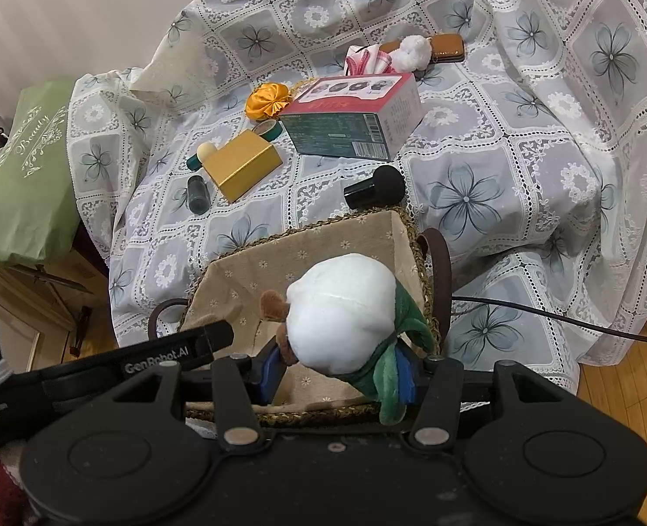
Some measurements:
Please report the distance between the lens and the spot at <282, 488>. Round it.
0.04 metres.
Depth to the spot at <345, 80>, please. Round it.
0.36 metres.
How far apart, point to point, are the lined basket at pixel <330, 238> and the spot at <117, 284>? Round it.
0.34 metres.
